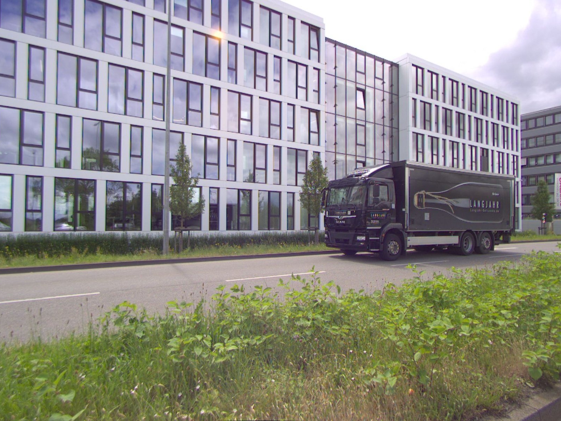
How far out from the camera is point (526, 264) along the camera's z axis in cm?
773

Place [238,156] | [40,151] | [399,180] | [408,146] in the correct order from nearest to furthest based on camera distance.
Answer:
[399,180]
[40,151]
[238,156]
[408,146]

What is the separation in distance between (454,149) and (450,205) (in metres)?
32.5

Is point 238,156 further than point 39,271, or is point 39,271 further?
point 238,156

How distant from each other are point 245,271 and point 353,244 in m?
5.38

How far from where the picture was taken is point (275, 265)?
33.2 feet

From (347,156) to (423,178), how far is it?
21733mm

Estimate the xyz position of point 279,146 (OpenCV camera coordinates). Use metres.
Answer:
(-0.11, -5.00, 27.98)

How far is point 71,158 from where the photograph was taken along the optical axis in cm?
1953

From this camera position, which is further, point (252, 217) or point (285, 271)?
point (252, 217)

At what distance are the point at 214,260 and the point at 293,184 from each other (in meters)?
18.4

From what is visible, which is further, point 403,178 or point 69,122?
point 69,122

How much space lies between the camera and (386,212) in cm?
1243

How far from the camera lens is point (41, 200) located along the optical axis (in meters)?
18.6

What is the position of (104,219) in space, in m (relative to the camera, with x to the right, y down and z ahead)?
(-10.73, 0.51, 20.54)

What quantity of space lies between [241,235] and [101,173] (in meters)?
9.84

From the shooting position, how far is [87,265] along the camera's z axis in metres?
9.46

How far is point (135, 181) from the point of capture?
21601 mm

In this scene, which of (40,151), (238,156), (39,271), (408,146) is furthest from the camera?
(408,146)

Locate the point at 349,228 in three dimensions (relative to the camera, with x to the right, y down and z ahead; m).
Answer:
(2.57, 0.65, 13.16)

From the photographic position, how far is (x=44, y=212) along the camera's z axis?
61.3ft

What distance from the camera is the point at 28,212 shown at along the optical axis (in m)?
18.5

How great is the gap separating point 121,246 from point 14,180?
6493 millimetres
